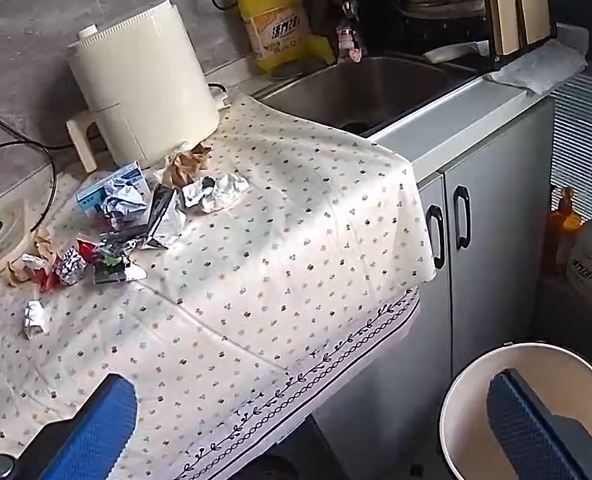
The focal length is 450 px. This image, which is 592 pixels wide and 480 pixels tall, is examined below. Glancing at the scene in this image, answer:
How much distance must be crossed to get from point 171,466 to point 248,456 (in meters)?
0.131

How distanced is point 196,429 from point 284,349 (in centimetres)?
15.2

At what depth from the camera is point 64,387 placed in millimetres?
411

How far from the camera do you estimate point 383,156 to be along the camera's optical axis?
21.78 inches

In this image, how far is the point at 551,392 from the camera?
0.561m

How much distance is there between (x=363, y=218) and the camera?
523mm

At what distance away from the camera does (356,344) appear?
0.636 meters

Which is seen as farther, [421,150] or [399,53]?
[399,53]

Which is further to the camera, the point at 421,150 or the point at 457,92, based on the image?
the point at 457,92

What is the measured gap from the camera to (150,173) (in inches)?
28.14

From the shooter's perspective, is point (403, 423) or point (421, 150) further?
point (403, 423)

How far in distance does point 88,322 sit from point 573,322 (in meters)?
1.072

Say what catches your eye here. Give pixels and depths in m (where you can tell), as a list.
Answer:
- dotted tablecloth (281,272): 0.489 m
- sink (368,92): 0.913 m
- cream air fryer (144,92): 0.653 m
- round cream bin (479,429)

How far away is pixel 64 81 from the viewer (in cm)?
77.7

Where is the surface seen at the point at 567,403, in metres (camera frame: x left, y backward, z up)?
(-0.404, -0.542, -0.245)

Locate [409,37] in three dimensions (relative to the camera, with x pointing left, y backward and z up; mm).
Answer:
(-230, -826, 418)

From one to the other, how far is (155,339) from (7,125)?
633 millimetres

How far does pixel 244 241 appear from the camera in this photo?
50.6cm
